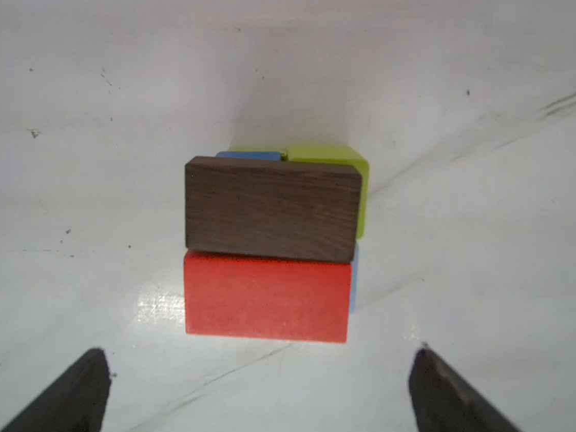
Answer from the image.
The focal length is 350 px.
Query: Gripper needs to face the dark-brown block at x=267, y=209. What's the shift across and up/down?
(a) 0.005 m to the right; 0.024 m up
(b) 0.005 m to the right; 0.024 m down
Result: (a) 0.005 m to the right; 0.024 m up
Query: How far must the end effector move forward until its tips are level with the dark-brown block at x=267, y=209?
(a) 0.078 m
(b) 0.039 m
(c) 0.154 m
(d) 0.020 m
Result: (b) 0.039 m
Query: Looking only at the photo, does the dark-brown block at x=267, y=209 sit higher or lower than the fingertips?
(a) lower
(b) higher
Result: (b) higher
